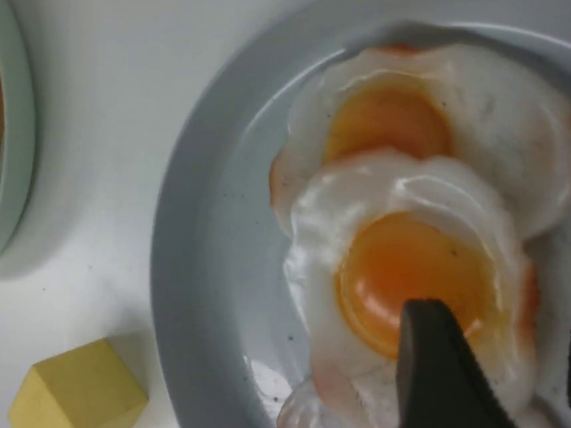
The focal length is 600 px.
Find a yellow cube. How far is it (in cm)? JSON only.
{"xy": [79, 392], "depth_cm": 23.6}
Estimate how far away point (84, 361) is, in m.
0.25
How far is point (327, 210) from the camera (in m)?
0.16
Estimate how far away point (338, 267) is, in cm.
16.5
